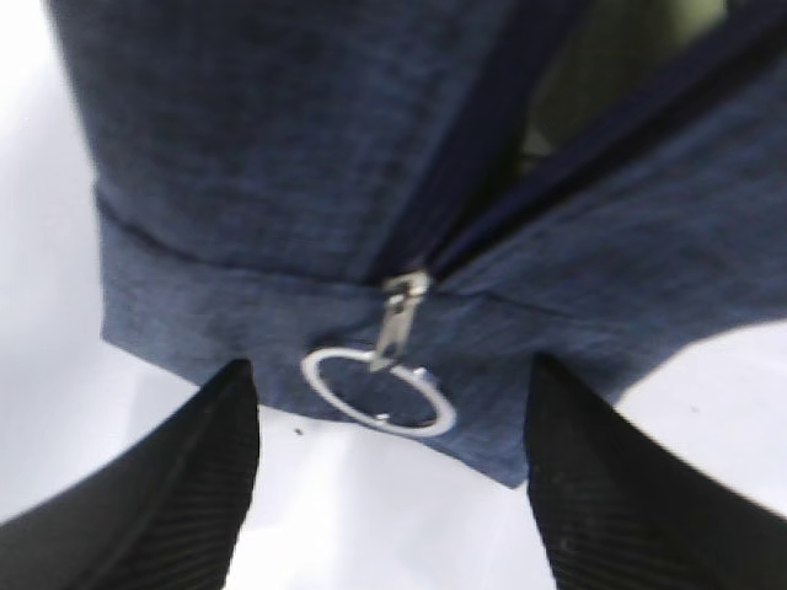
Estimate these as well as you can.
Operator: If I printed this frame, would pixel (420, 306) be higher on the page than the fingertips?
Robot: Yes.
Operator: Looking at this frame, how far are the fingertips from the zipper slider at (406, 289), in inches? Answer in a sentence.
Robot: The Euclidean distance from the gripper fingertips to the zipper slider at (406, 289) is 1.3 inches.
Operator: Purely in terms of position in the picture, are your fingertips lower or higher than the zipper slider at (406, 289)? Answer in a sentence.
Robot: In the picture, the fingertips appear lower than the zipper slider at (406, 289).
